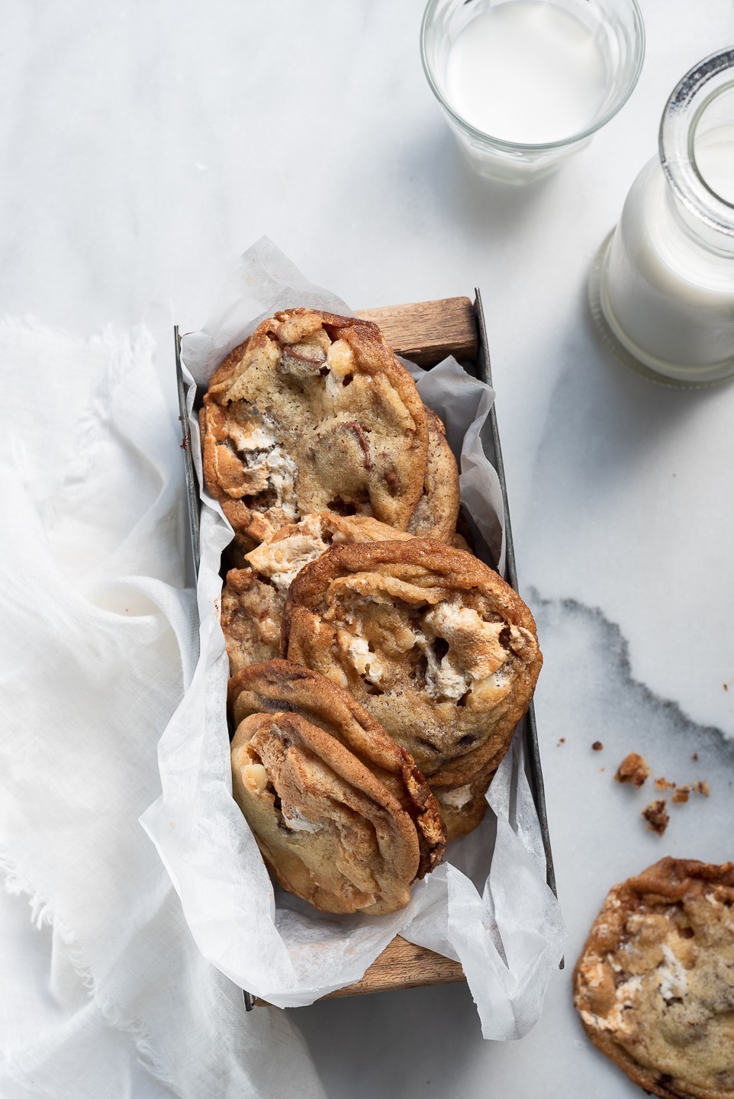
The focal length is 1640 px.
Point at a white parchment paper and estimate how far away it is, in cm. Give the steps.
Position in the image: (214, 826)
Endpoints: (252, 249), (488, 1036)
Size in the image = sqrt((488 - 252)^2 + (1036 - 249)^2) = 822 px
Actual size: about 28.6 cm
Distance from the camera = focal length * actual size / size in the image = 1640 * 28.6 / 822 = 57.1 cm
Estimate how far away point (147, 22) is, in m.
0.696
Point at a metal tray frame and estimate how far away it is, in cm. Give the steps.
Position in the image: (509, 546)
Endpoints: (174, 332), (553, 887)
Size in the image = sqrt((553 - 174)^2 + (887 - 332)^2) = 672 px
Actual size: about 24.1 cm
Distance from the camera = focal length * actual size / size in the image = 1640 * 24.1 / 672 = 58.8 cm
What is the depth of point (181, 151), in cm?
69.5
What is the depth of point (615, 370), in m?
0.678
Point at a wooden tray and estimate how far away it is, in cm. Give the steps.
Position in the image: (429, 351)
Endpoints: (412, 307), (423, 983)
Size in the image = sqrt((423 - 412)^2 + (983 - 307)^2) = 676 px
Actual size: about 24.8 cm
Distance from the camera = focal length * actual size / size in the image = 1640 * 24.8 / 676 = 60.2 cm
